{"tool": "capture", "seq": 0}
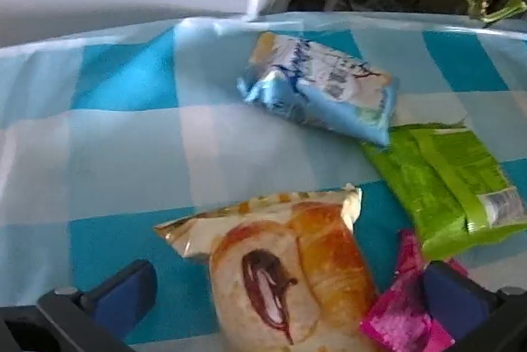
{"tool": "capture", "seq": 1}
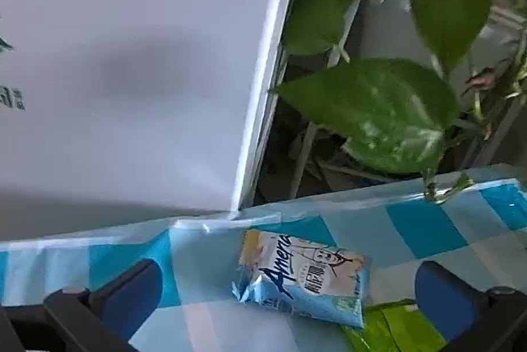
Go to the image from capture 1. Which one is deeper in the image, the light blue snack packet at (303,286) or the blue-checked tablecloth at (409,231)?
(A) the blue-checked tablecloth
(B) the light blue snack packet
(A)
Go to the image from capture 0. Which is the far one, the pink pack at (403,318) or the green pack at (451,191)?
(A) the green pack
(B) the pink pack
(A)
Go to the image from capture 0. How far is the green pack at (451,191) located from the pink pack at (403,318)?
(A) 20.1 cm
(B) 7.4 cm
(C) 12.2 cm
(B)
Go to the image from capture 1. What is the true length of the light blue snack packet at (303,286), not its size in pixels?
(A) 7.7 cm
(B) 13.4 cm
(A)
